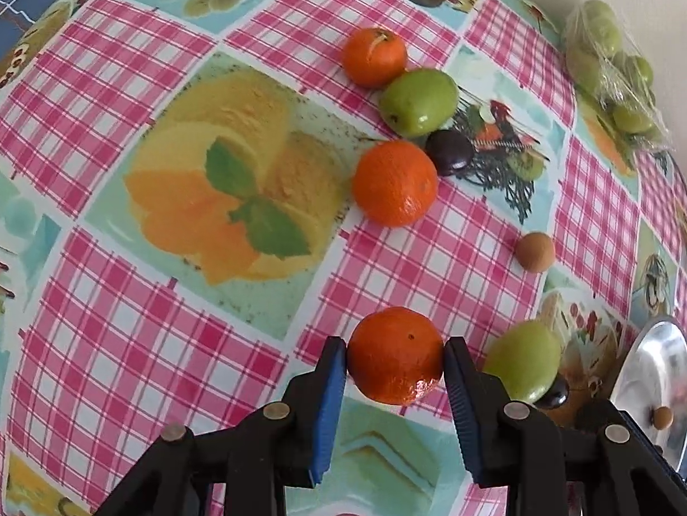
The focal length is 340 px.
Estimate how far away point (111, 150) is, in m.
0.122
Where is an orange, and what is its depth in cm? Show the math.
Location: (394, 350)
Edges: (393, 404), (396, 307)
Size in the image = √((396 - 393)² + (404 - 307)²) = 97 px
Real size ≈ 3.6 cm
Depth = focal length × real size / size in the image = 340 × 3.6 / 97 = 12.6 cm
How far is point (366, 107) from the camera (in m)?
0.184
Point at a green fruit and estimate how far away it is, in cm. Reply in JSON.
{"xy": [419, 102], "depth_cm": 16.2}
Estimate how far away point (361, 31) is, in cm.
16.1
